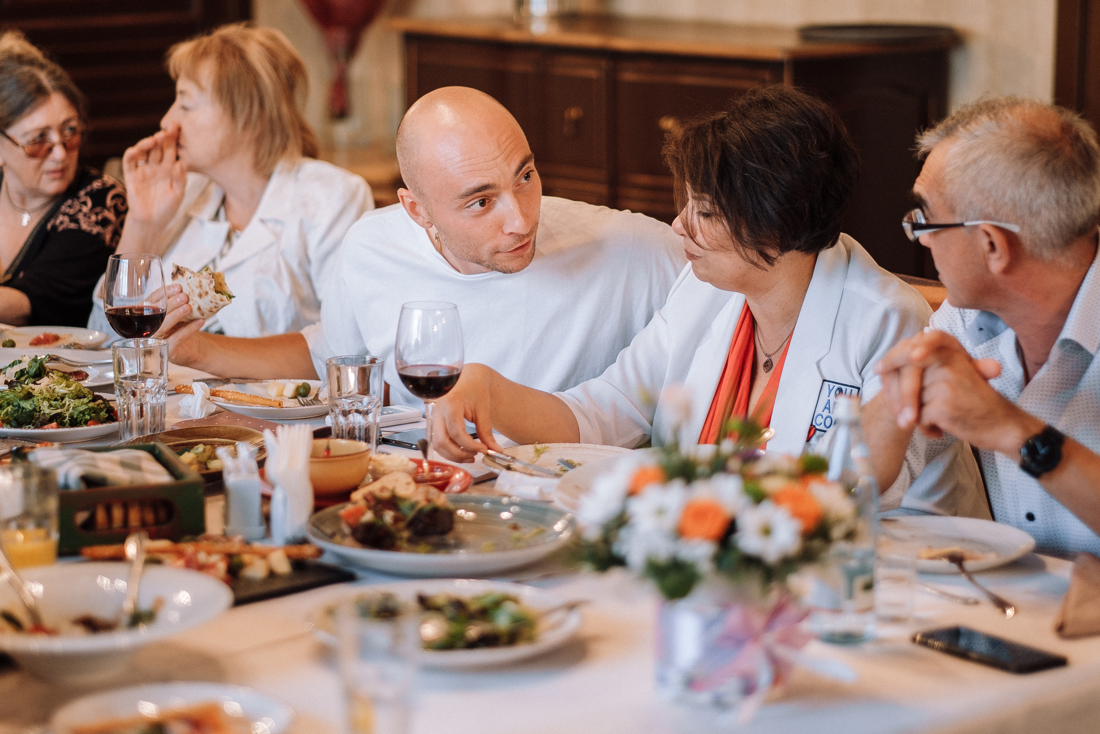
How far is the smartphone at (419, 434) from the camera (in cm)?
343.9
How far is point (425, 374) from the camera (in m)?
3.189
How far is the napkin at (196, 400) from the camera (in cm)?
361.7
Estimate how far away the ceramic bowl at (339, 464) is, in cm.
318.5
